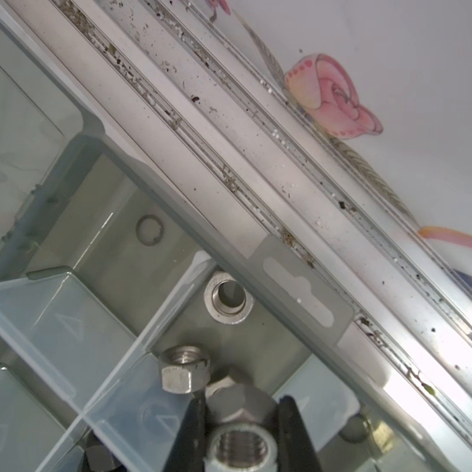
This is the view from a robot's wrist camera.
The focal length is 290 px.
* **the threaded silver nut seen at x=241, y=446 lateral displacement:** right: 0.2 cm
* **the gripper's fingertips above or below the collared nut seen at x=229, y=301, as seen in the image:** below
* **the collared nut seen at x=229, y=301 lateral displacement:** left: 0.3 cm
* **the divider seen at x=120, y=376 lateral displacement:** left: 4.4 cm
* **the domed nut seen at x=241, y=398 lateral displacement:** right: 0.2 cm
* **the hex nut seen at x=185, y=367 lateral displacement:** left: 2.3 cm
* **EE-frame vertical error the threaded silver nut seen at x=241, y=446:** down: 0.5 cm
